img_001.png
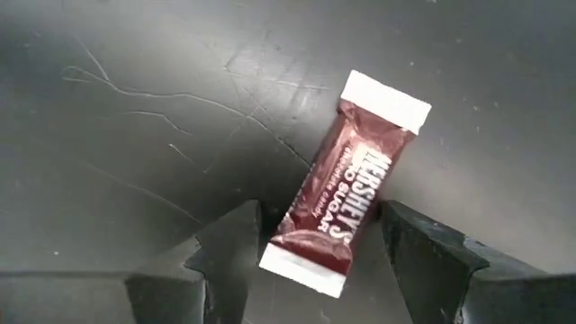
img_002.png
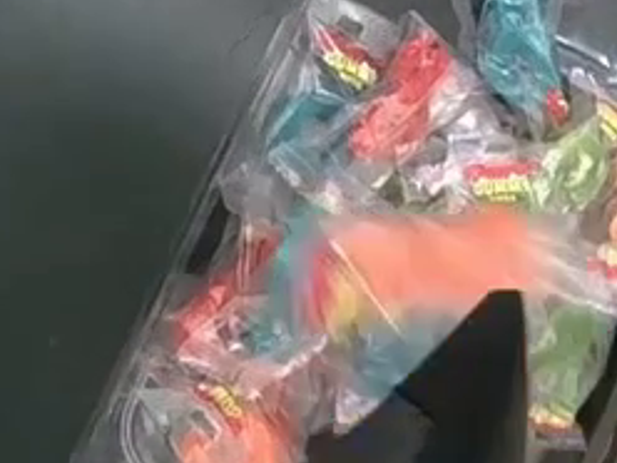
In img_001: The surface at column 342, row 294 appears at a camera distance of 11.1 cm.
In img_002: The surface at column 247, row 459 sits 25.5 cm from the camera.
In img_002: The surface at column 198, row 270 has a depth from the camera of 26.7 cm.
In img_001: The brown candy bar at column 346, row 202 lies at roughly 10.1 cm from the camera.
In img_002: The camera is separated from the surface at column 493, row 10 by 25.1 cm.
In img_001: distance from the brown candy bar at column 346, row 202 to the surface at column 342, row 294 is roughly 3.8 cm
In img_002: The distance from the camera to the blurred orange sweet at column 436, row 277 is 24.6 cm.
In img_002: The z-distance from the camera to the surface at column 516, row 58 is 24.9 cm.
